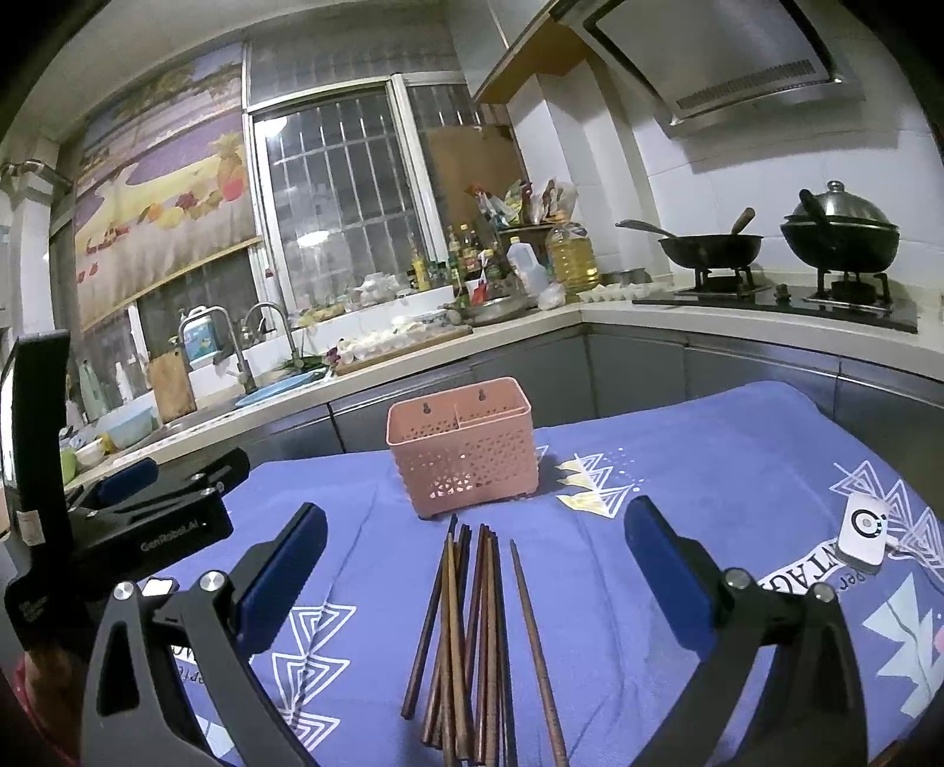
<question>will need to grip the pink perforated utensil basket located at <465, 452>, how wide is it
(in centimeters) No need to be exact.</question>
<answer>around 16 cm</answer>
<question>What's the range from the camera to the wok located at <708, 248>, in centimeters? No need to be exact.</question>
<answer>around 68 cm</answer>
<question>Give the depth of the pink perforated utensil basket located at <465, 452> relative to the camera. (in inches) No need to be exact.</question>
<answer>around 16 in</answer>
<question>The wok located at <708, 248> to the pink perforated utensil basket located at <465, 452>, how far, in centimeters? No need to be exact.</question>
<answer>around 76 cm</answer>
